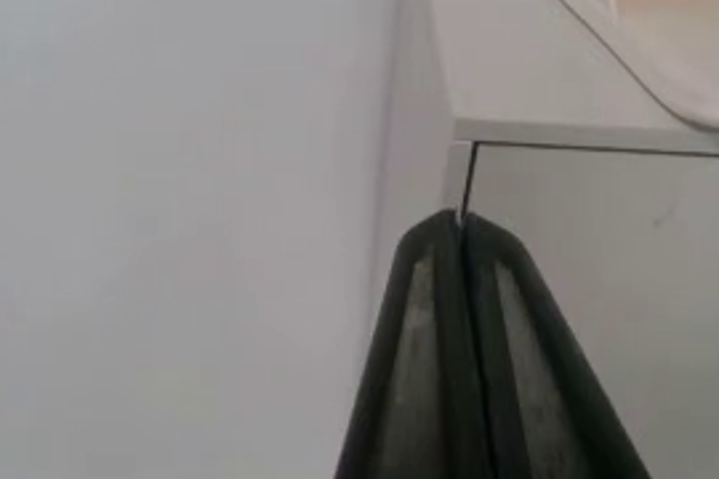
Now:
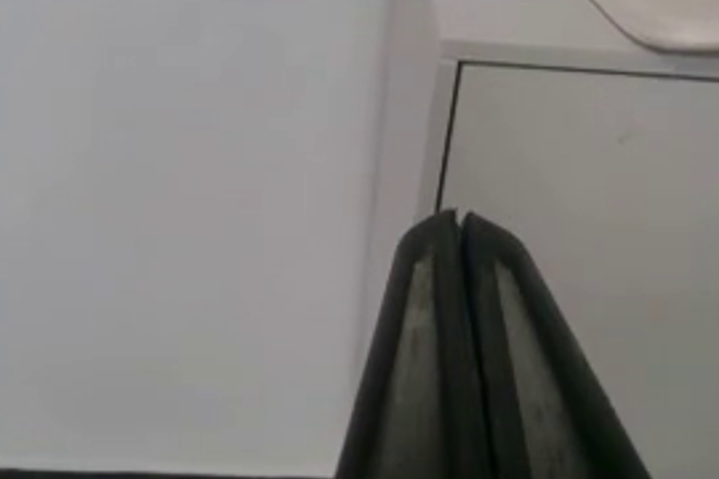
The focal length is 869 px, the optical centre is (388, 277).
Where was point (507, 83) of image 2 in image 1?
[530, 161]
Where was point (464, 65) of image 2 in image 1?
[480, 145]
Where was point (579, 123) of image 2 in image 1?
[610, 208]
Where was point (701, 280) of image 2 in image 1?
out of view
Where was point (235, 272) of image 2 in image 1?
[229, 322]
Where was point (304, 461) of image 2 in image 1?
out of view
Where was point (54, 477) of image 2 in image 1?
out of view
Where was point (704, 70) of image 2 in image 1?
out of view
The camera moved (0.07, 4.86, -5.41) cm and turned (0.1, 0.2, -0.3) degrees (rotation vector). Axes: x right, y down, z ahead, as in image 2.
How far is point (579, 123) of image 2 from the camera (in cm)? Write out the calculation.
Match in image 1: (610, 208)
Lens distortion: small
With the camera's turn undone = (610, 208) rotated by (-0.1, -0.2, 0.3) degrees = (607, 211)
Disparity in y = 211 − 123 = 88 px
Pixels from centre = 211 − 277 = -66 px
Depth = (focal length × move down − pixels from centre × move ahead) / disparity = (869 × 4.86 − (-66) × (-5.41)) / 88 = (4223.34 − 357.06) / 88 = 3866.28 / 88 = 43.9 cm
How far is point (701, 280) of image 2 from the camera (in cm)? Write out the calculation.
Match in image 1: out of view, so can't triangulate
Depth ≈ 51.8 cm
